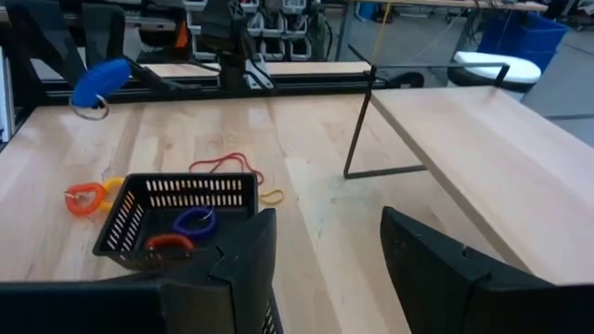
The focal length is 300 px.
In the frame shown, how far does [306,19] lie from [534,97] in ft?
7.214

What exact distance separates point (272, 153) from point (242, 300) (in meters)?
0.439

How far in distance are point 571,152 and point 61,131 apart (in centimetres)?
70.6

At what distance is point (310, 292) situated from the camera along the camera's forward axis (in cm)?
32.4

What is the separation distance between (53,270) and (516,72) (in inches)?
76.91

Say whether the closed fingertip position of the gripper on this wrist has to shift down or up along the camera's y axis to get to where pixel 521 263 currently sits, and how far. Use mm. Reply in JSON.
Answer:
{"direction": "down", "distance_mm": 45}

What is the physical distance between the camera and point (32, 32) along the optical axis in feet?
0.721

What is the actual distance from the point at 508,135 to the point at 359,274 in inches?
8.77

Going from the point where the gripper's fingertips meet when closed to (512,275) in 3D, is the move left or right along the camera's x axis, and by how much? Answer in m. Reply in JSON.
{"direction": "right", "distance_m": 0.033}

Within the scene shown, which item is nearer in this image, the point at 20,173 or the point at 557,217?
the point at 557,217

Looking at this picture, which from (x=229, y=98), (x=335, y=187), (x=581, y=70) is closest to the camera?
(x=335, y=187)

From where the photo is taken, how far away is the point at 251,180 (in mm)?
376

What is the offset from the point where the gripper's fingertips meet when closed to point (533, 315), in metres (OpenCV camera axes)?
(0.025, 0.004, -0.064)

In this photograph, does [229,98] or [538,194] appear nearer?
[538,194]

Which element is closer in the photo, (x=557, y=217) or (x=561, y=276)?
(x=561, y=276)

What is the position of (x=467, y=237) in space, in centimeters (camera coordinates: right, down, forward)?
(22.6, 9.3, 39.9)

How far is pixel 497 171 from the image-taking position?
0.274 meters

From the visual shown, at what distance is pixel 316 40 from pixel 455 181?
243.0cm

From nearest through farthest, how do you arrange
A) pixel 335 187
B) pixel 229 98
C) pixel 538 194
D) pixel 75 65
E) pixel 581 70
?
pixel 75 65 → pixel 538 194 → pixel 335 187 → pixel 229 98 → pixel 581 70

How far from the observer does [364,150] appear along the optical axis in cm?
52.8

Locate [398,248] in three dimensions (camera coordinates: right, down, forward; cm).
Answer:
(3.0, 2.4, 9.0)

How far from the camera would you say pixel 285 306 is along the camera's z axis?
0.310 m

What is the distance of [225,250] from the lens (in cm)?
7.2

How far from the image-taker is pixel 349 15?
2.362 m

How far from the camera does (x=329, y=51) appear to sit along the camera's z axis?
267.2cm

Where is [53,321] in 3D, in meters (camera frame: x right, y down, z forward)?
(-0.030, 0.019, 0.036)

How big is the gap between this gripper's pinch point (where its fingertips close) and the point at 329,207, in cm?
31.5
